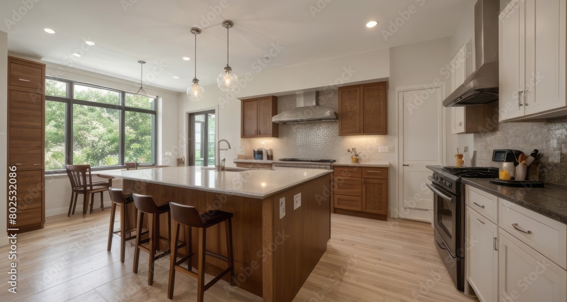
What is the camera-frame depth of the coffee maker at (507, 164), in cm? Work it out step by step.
Edges: (492, 152), (522, 152)
Real size across the view ≈ 24.0 cm
Apparent size = 522 − 492 = 30 px
Focal length ≈ 220 px
Depth = focal length × real size / apparent size = 220 × 24.0 / 30 = 176.0 cm
